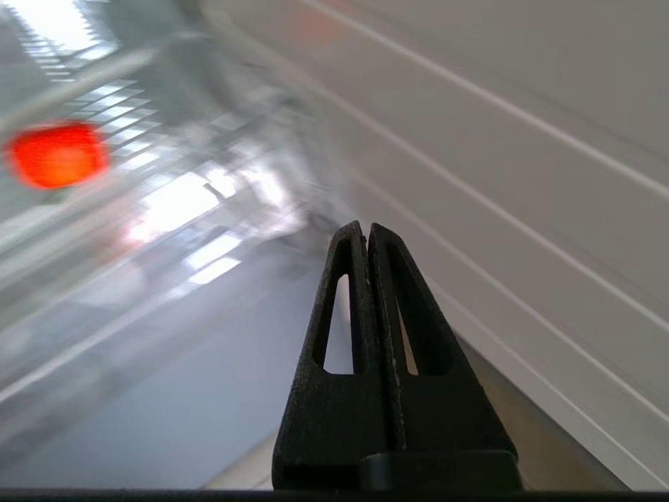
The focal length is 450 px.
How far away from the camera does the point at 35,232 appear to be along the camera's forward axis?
477 millimetres

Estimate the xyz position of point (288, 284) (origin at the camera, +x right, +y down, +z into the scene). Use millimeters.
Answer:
(-77, 55, 754)

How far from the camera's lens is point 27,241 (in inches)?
18.75

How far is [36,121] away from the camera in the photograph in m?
0.45

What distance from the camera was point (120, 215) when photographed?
1.645 feet

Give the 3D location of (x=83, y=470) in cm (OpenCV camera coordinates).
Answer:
(-39.2, 34.3, 68.7)

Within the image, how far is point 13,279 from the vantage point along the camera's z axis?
0.46 meters

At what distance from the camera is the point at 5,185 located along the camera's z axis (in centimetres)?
45.5

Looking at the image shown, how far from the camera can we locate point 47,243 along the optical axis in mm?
484

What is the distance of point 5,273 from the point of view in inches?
18.43

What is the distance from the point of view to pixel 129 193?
517 mm
